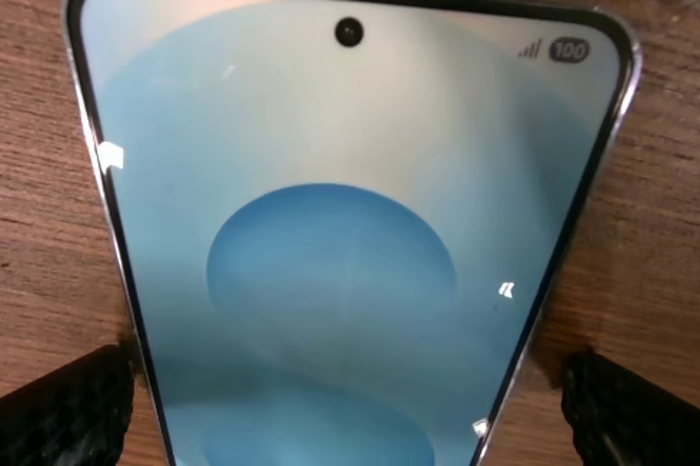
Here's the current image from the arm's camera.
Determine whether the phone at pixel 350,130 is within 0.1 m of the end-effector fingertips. yes
